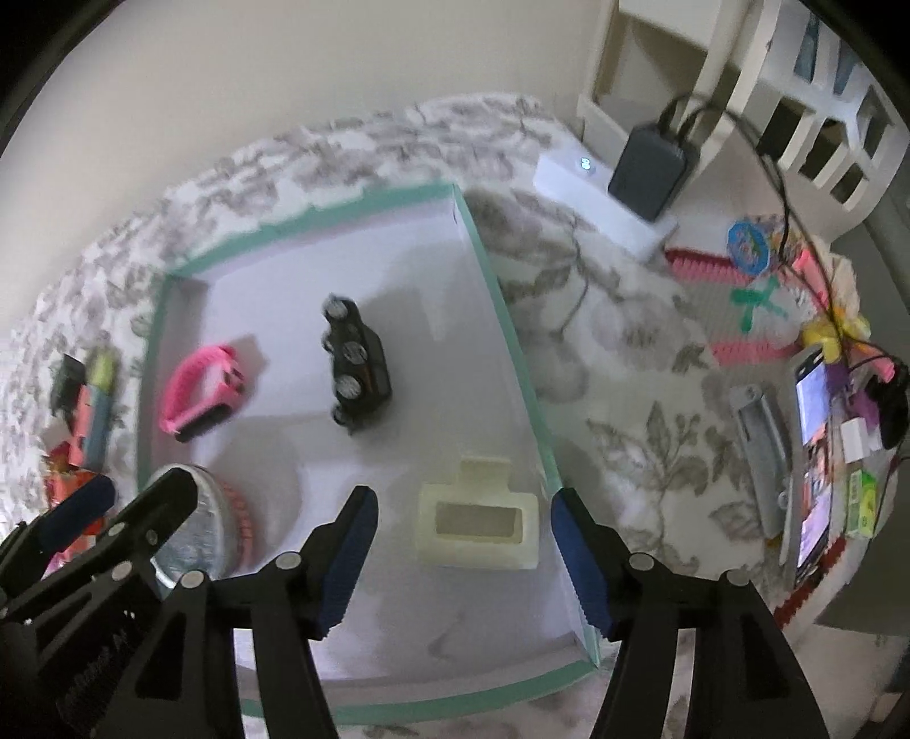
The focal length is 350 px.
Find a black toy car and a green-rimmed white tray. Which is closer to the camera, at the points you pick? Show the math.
Black toy car: pixel (359, 364), depth: about 15.8 cm
Green-rimmed white tray: pixel (436, 303), depth: about 20.2 cm
Depths: 15.8 < 20.2
Answer: black toy car
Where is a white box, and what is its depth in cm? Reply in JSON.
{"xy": [603, 199], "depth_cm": 21.1}
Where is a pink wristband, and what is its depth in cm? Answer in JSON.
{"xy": [199, 393], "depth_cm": 18.3}
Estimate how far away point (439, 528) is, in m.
0.141
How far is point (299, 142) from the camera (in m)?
0.274
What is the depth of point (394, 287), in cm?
20.6
